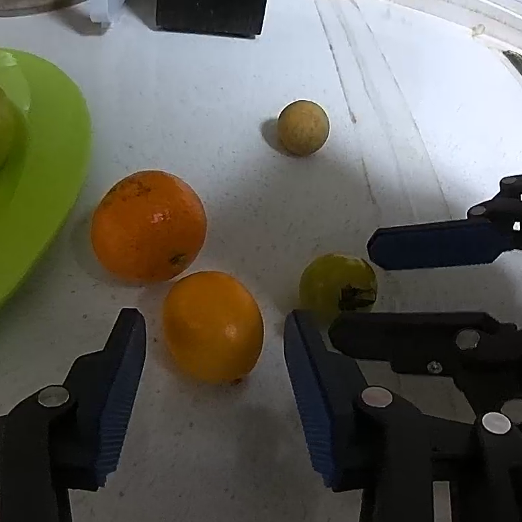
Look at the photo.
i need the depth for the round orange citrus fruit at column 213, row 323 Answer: Around 12.2 centimeters
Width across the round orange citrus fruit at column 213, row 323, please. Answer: Around 3.1 centimeters
